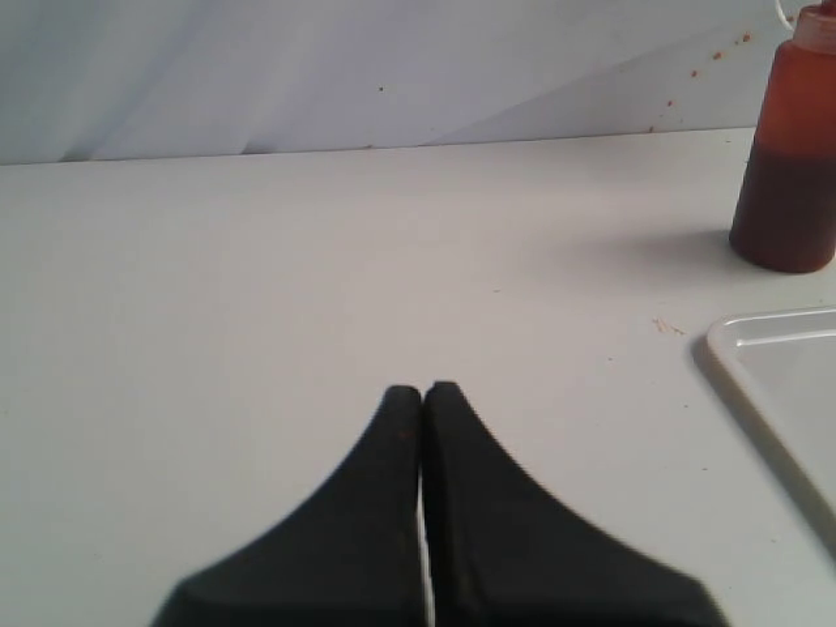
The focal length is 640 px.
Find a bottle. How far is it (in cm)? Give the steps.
Position in the image: (787, 171)
Edge pixels: (782, 43), (782, 272)
Apparent span = 272 - 43 = 229 px
Real span ~ 15.3 cm
Depth = focal length * real span / apparent span = 640 * 15.3 / 229 = 42.8 cm
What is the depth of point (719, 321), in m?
0.404
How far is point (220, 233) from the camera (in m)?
0.540
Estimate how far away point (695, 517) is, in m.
0.296
